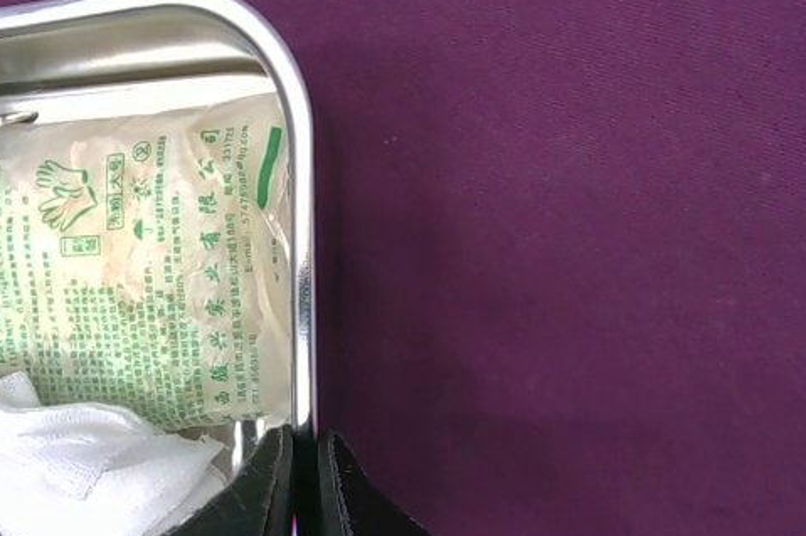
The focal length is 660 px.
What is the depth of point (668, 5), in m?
0.137
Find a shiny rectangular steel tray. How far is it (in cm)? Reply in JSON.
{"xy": [162, 46], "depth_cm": 14.3}
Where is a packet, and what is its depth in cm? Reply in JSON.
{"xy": [118, 246], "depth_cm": 15.1}
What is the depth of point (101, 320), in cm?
15.6
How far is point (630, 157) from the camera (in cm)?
14.5
